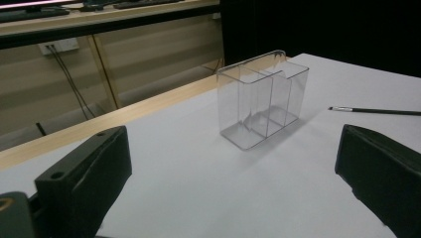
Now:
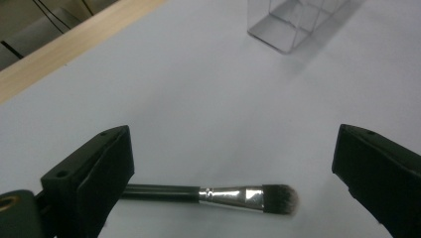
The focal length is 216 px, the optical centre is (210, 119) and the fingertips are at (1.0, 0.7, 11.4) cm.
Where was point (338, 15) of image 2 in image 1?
[288, 128]
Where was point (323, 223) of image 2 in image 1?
out of view
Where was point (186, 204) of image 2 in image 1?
out of view
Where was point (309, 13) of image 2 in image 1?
[267, 124]
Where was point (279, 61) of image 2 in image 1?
[239, 155]
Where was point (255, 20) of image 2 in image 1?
[226, 125]
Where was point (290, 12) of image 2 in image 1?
[252, 122]
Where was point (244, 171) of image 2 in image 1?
out of view
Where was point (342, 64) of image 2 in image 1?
[286, 162]
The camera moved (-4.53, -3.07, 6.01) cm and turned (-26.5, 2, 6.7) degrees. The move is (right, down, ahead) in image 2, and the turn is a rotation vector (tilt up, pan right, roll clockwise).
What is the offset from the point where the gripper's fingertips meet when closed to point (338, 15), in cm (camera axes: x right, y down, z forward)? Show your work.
In image 1: (288, 128)
Lens distortion: small
Without the rotation = (288, 128) rotated by (26.5, -2, -6.7) degrees = (281, 13)
Shift in x = 281 - 338 = -57 px
Pixels from centre = 281 - 210 = 71 px
Depth = (focal length * move right - pixels from centre * move ahead) / shift = (216 * (-4.53) - 71 * 6.01) / (-57) = (-978.48 - 426.71) / (-57) = -1405.19 / (-57) = 24.7 cm
Right of the camera ~ 14.7 cm
Down from the camera ~ -12.0 cm
Offset = (right, down, depth) - fingertips = (14.7, -12.0, 24.7) - (1.0, 0.7, 11.4) = (13.7, -12.7, 13.3) cm
If I closed now, would that point be between the fingertips? no
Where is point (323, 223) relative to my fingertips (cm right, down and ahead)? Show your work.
In image 1: out of view, so can't triangulate
Depth ~ 14.9 cm
Right of the camera = (x - centre x) * depth / focal length = (323 - 210) * 14.9 / 216 = 7.8 cm
Down from the camera = (y - centre y) * depth / focal length = (223 - 119) * 14.9 / 216 = 7.2 cm
Offset = (right, down, depth) - fingertips = (7.8, 7.2, 14.9) - (1.0, 0.7, 11.4) = (6.8, 6.5, 3.5) cm
If I closed now, would that point be between the fingertips? no
